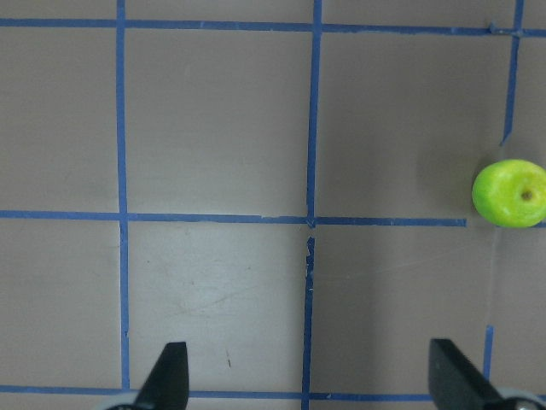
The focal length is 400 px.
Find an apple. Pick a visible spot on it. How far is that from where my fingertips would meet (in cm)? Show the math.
Where the fingertips would meet: at (305, 348), depth ~ 16.0 cm
Apple: at (508, 190), depth ~ 44.1 cm
Ahead = object depth - fingertip depth = 44.1 - 16.0 = 28.1 cm
Right of the fingertips ~ 24.9 cm
Down from the fingertips ~ -7.6 cm
Straight-line distance = sqrt(ahead**2 + right**2 + down**2) = sqrt(28.1**2 + 24.9**2 + (-7.6)**2) = 38.3 cm
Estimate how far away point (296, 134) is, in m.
0.495
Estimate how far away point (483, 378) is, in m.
0.115
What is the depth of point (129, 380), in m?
0.528
